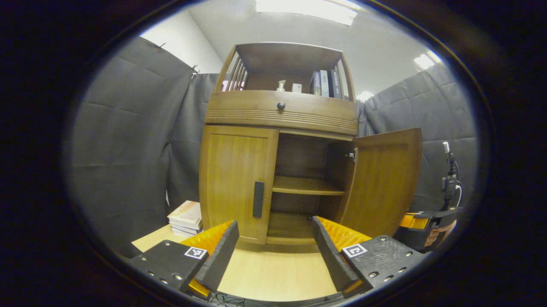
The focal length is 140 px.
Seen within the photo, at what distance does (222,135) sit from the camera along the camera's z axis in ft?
1.523

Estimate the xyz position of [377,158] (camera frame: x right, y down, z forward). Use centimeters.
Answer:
(28.0, 0.9, 28.8)

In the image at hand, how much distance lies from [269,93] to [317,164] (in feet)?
1.839

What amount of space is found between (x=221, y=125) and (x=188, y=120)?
759mm

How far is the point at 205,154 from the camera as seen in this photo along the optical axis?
0.467 meters

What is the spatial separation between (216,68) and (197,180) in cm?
221.7

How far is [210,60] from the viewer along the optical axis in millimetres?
1577

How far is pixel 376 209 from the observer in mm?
242

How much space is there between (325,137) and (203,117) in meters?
1.005

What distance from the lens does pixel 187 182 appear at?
0.932 meters

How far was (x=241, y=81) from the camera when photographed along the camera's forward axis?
2.443 ft

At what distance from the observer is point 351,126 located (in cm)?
42.5

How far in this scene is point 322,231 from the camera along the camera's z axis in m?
0.106

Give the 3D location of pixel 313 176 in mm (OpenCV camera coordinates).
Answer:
(257, 148, 814)

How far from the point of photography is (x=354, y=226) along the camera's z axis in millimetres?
320

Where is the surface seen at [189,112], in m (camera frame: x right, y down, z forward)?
(-0.730, -0.425, 0.978)

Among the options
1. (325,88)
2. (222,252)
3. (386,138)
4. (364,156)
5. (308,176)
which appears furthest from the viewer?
(308,176)

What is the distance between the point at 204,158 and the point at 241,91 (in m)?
0.323

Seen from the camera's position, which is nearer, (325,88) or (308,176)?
(325,88)

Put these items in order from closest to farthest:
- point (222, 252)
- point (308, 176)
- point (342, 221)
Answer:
point (222, 252)
point (342, 221)
point (308, 176)

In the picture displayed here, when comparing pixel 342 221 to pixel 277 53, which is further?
pixel 277 53

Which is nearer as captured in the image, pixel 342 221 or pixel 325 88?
pixel 342 221

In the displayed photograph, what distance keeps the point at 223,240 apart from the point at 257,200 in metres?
0.345
